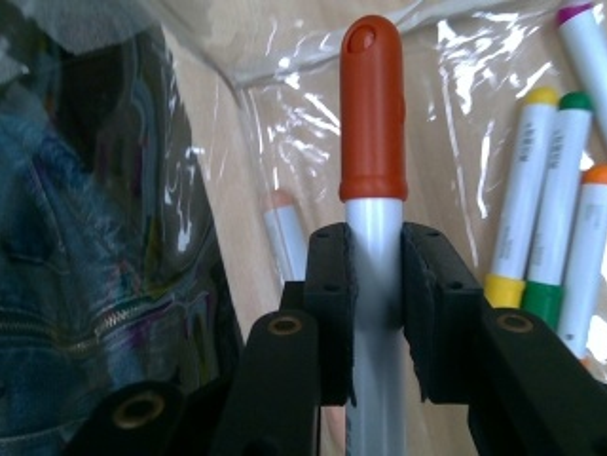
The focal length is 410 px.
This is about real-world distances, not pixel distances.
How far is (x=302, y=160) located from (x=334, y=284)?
5.53 inches

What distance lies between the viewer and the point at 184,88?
0.23 m

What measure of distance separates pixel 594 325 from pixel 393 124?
160 mm

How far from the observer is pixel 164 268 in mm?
266

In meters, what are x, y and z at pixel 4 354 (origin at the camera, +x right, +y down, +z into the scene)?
(-0.142, 0.060, 0.208)

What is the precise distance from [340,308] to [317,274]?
0.033ft

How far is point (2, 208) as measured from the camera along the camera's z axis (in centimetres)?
25.5

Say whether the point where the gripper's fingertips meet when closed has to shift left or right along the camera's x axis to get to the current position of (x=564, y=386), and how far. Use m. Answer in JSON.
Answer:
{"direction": "right", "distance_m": 0.018}

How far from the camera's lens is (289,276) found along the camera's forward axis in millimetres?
213

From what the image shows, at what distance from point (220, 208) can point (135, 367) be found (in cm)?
11.4

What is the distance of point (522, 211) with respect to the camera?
0.595 ft

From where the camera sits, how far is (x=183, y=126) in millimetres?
235

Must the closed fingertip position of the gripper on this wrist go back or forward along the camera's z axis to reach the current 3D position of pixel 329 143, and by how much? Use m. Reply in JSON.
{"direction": "forward", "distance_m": 0.099}

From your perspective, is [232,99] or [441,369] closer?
[441,369]

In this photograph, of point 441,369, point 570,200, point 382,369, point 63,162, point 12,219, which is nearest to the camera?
point 441,369

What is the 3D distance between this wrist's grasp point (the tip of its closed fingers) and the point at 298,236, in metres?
0.10

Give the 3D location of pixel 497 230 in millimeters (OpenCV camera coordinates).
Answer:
(93, 1, 190)

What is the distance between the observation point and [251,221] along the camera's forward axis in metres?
0.22

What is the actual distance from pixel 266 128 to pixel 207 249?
7.6 cm

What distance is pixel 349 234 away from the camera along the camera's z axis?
112 millimetres

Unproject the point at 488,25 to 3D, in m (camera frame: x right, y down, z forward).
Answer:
(0.091, -0.099, 0.194)

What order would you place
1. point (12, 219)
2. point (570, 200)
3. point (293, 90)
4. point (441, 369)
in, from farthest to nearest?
1. point (12, 219)
2. point (293, 90)
3. point (570, 200)
4. point (441, 369)

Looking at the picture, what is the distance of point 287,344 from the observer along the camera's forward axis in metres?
0.07

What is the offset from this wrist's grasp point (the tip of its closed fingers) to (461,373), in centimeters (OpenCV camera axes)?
(1.2, 2.1, -3.5)

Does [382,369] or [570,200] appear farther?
[570,200]

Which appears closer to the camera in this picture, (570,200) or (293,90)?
(570,200)

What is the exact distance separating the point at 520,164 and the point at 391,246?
113 mm
